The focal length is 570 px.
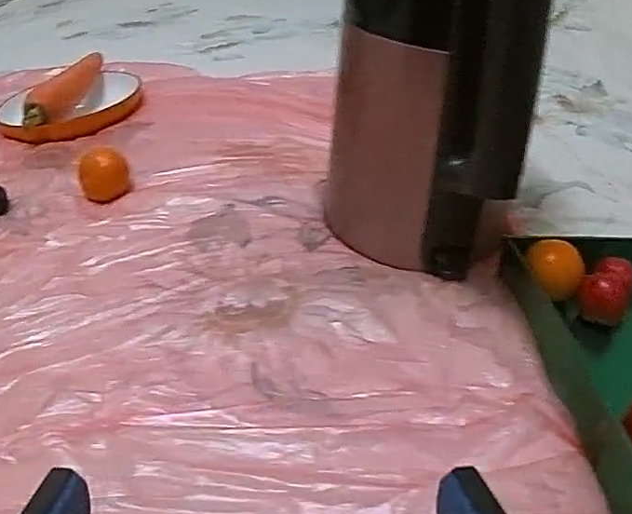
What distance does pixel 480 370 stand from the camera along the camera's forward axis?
28.9cm

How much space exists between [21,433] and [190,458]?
3.46 inches

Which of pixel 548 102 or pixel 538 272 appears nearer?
pixel 538 272

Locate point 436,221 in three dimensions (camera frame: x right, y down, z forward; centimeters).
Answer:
(7.9, -2.4, 37.2)

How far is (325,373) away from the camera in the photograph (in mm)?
289

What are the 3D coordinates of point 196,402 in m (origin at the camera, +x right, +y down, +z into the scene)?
(-0.057, 0.070, 0.265)

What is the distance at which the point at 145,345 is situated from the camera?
11.73 inches

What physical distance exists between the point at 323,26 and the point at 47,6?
2.225 feet

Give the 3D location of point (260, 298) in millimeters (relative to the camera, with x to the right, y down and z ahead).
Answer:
(-33, 24, 336)

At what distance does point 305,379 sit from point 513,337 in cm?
12.5

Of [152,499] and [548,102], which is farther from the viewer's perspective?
[548,102]

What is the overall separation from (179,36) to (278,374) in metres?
0.708

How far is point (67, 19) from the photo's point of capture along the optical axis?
98.6 centimetres

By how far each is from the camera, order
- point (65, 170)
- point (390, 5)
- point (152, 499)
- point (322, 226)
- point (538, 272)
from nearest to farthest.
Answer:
point (152, 499) < point (390, 5) < point (538, 272) < point (322, 226) < point (65, 170)

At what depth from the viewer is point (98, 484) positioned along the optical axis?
21.7 centimetres

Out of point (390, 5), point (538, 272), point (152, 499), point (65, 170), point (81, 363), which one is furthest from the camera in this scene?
point (65, 170)

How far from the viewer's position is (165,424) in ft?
0.822

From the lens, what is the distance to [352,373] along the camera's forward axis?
0.948ft

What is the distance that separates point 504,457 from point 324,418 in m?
0.086

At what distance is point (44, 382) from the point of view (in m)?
0.272

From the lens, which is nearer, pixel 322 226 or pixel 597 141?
pixel 322 226

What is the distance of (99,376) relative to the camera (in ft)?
0.907

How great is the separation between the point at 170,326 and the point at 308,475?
12.7cm
